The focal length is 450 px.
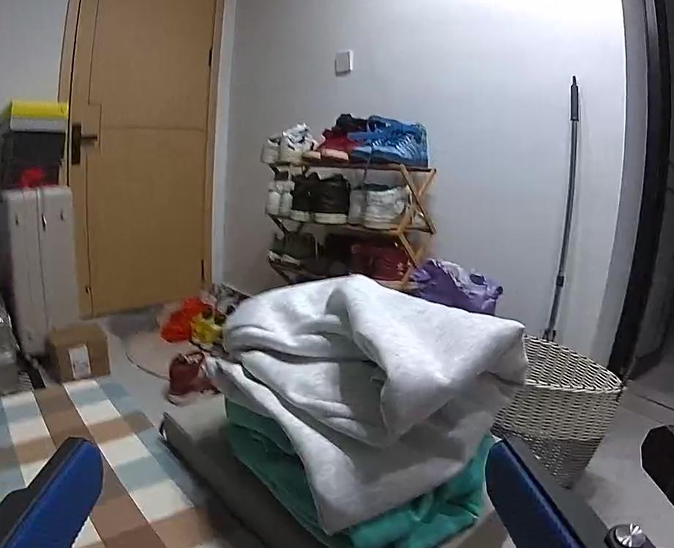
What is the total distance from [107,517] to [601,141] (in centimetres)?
145.3

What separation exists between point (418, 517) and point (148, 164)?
7.301 feet

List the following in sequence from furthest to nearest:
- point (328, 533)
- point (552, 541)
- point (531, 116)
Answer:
point (531, 116) → point (328, 533) → point (552, 541)

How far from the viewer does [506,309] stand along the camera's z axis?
1.38 metres

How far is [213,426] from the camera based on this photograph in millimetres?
542

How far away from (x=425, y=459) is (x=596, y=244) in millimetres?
1117

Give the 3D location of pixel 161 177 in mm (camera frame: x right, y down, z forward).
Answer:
(-910, -525, 2214)

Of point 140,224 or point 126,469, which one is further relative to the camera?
point 140,224

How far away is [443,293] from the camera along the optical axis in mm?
1312

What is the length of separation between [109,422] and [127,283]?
69.10 inches

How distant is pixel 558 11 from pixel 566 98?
308 millimetres

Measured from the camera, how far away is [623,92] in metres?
1.07

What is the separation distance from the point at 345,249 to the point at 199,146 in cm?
124.2

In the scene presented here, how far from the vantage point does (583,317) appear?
122.1 cm

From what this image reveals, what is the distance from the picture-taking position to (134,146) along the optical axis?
2.07 meters

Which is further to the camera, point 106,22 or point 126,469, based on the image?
point 106,22

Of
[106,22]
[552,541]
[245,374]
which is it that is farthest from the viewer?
[106,22]

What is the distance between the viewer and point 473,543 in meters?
0.42

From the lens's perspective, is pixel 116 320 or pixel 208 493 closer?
pixel 208 493

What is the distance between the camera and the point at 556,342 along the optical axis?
1281 mm

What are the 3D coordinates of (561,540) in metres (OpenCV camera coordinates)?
(0.049, 0.054, 0.075)

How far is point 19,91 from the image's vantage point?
157.0 cm

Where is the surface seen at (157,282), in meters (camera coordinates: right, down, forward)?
(-0.967, 0.032, 2.312)
